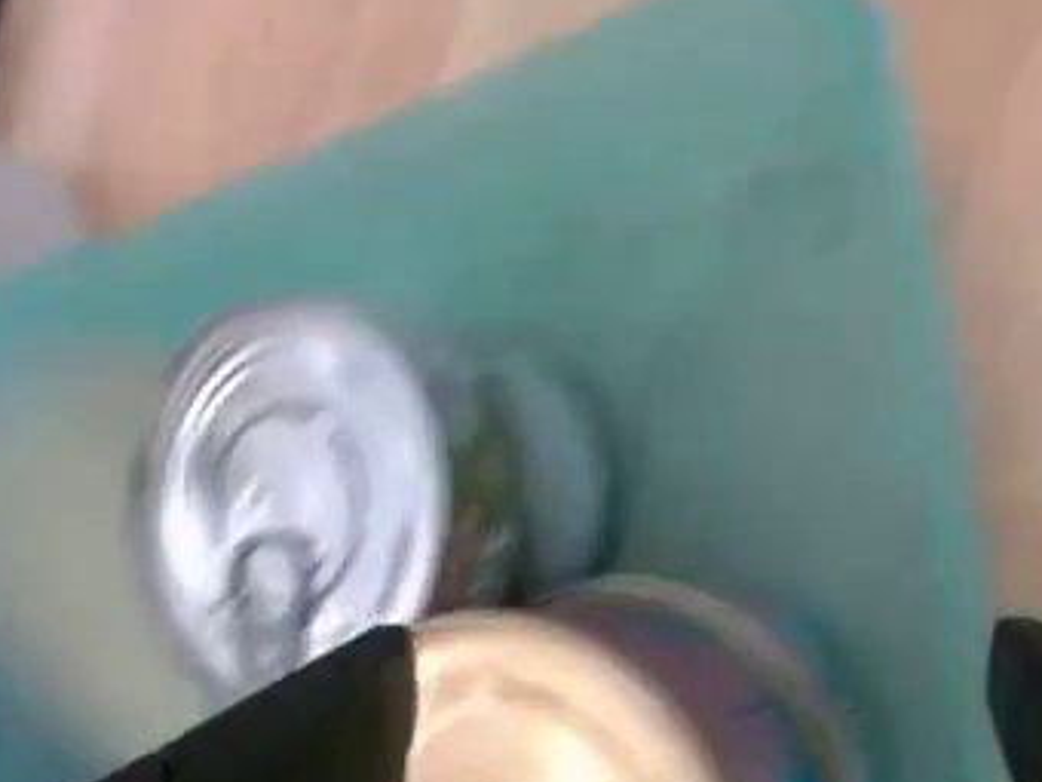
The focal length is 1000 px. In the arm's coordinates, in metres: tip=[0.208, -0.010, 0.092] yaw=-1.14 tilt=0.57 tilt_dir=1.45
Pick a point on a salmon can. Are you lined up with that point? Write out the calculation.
Salmon can: at (332, 513)
Where the gripper would land: (917, 541)
Offset right in the picture ≈ -0.100 m
Offset up in the picture ≈ 0.008 m
Picture right, in the arm's axes = (cos(yaw), sin(yaw)) = (cos(-1.14), sin(-1.14)) = (0.418, -0.909)
Picture up, in the arm's axes = (-sin(yaw), cos(yaw)) = (0.909, 0.418)
Move = offset right × picture right + offset up × picture up = -0.100 × (0.418, -0.909) + 0.008 × (0.909, 0.418) = (-0.035, 0.094) m
Goal = tip + move = (0.208, -0.010) + (-0.035, 0.094) = (0.173, 0.084) m
Distance to move = √((-0.035)² + 0.094²) = 0.100 m
Lined up (within 0.02 m)? 0.100 ≥ 0.02, so no
